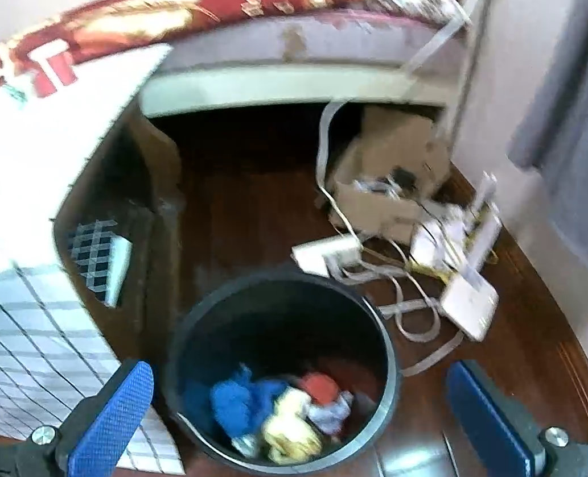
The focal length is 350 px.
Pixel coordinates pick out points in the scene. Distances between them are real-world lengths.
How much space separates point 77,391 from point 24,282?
0.642 ft

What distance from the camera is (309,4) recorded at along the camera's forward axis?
606mm

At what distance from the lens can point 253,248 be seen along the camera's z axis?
793mm

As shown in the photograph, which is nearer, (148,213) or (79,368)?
(79,368)

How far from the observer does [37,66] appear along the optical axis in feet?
1.03

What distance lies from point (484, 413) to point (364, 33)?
0.78m

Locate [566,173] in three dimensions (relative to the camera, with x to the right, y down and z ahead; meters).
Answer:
(0.386, -0.099, 0.379)

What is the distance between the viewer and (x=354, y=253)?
2.342 feet

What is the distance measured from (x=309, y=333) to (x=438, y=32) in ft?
2.41

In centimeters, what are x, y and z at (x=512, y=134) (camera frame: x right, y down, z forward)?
(50.8, -25.2, 67.6)

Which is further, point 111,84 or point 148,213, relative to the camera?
point 148,213

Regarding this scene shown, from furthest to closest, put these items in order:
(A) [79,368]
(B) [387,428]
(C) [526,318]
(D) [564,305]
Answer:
(C) [526,318] → (D) [564,305] → (B) [387,428] → (A) [79,368]

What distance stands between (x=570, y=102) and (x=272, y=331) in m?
0.56

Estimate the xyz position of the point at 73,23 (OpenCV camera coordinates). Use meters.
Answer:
(-0.483, -0.483, 0.544)

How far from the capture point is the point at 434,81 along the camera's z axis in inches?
30.53

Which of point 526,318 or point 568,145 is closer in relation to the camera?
point 568,145

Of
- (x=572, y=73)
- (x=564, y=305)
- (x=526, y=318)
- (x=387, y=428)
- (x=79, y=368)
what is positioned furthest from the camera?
(x=526, y=318)

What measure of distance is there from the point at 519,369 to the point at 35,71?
951mm

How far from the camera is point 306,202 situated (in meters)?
0.92

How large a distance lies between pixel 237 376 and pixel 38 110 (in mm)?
468

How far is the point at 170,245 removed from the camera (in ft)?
2.21

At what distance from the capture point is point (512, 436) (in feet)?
0.20

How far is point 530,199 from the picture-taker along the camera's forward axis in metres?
0.65
